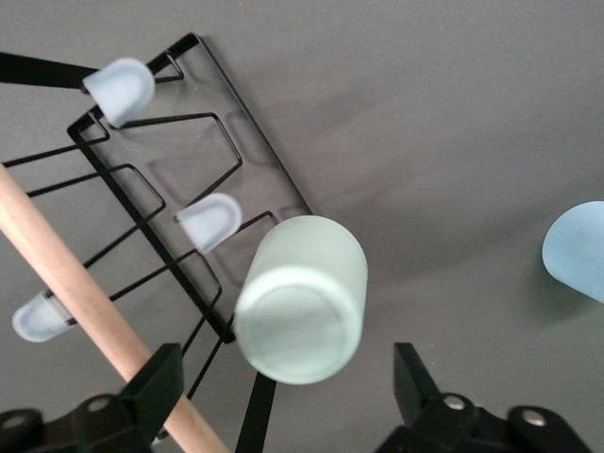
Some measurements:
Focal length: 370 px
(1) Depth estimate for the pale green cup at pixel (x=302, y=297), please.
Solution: 15.2 cm.
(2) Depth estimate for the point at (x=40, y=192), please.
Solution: 30.2 cm.
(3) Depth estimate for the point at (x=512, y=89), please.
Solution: 27.5 cm.
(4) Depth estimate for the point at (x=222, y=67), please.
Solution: 27.9 cm.
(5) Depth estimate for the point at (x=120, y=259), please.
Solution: 32.6 cm.
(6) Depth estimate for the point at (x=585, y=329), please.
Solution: 33.0 cm.
